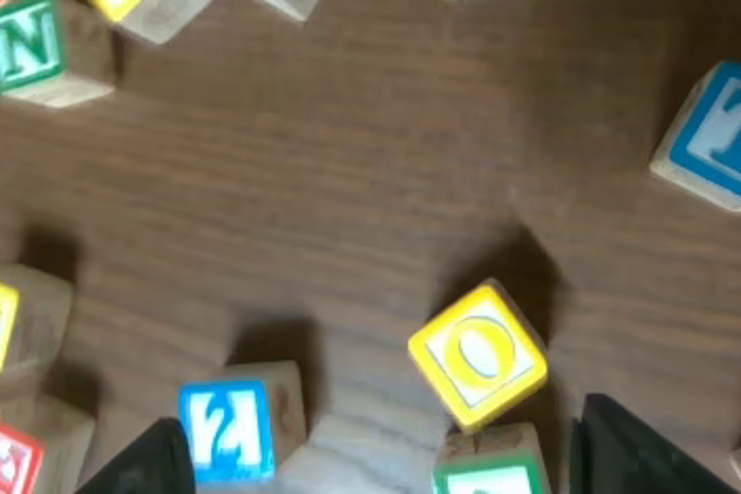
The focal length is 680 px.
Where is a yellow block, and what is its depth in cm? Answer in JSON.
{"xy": [480, 358], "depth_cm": 19.0}
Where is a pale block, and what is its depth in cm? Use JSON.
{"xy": [28, 442], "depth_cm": 22.7}
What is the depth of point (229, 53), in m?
0.243
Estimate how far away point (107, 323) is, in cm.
25.2
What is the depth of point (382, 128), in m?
0.229
